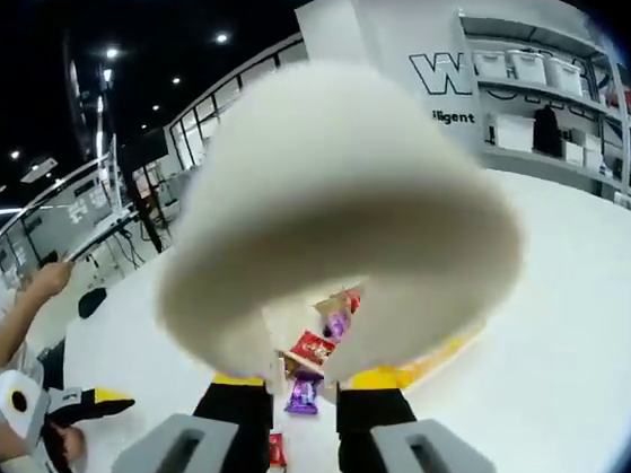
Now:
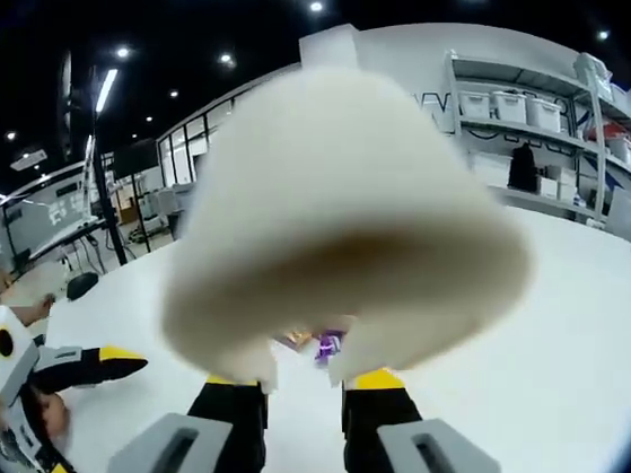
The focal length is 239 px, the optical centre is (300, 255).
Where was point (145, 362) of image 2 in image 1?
[131, 403]
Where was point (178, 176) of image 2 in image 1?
[194, 158]
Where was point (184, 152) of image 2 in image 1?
[197, 134]
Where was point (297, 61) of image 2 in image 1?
[297, 31]
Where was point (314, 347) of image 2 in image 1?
[291, 388]
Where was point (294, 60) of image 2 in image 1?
[293, 31]
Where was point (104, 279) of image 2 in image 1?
[113, 293]
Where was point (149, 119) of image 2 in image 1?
[156, 107]
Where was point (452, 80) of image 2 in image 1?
[463, 39]
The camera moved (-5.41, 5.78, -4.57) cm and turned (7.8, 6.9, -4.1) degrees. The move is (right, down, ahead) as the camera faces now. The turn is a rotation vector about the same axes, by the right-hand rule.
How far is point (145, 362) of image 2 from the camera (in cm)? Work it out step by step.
Same point in image 1: (131, 403)
Lens distortion: too large to triangulate
Depth ≈ 16.6 cm
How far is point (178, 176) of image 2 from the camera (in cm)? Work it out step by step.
Same point in image 1: (194, 158)
Lens distortion: too large to triangulate
Depth ≈ 508.2 cm
